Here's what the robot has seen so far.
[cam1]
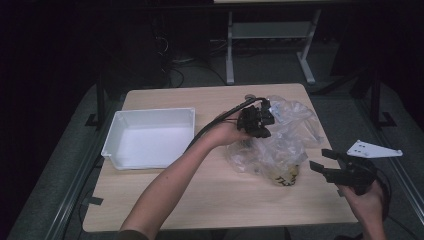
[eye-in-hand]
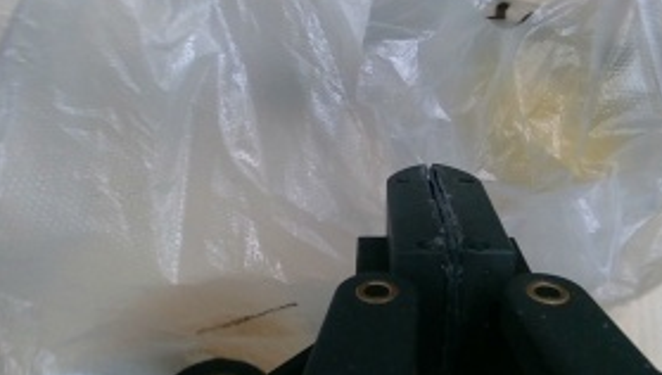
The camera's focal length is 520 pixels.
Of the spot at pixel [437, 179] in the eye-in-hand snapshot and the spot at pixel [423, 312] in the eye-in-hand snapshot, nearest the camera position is the spot at pixel [423, 312] in the eye-in-hand snapshot.
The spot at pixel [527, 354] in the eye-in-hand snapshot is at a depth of 63 millimeters.
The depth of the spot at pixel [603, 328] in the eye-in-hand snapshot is 62 millimeters.
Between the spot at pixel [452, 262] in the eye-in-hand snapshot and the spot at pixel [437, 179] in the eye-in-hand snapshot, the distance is 45 millimeters.
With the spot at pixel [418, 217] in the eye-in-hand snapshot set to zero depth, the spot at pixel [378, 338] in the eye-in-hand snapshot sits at -29 millimeters.
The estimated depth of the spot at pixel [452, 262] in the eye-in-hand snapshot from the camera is 80 millimeters.
